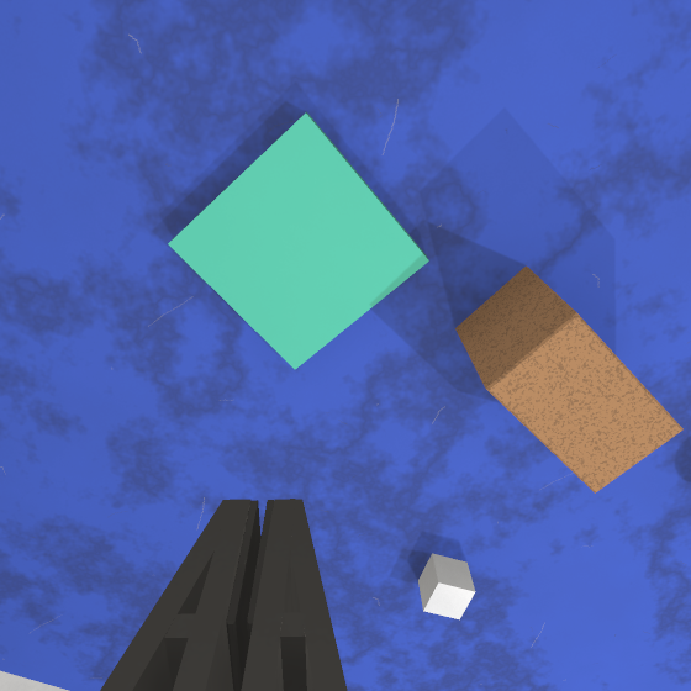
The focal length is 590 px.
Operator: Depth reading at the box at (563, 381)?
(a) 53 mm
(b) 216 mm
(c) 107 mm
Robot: b
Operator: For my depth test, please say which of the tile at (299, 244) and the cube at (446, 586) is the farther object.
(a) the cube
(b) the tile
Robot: a
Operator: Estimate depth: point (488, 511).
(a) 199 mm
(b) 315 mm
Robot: b
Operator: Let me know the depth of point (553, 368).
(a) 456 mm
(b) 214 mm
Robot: b
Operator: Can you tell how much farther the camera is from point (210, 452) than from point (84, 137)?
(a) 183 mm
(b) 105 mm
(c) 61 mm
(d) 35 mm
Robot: c
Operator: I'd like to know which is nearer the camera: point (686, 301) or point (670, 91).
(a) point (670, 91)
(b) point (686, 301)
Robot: a
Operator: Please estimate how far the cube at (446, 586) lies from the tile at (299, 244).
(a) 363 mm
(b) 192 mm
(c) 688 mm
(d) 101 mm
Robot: b
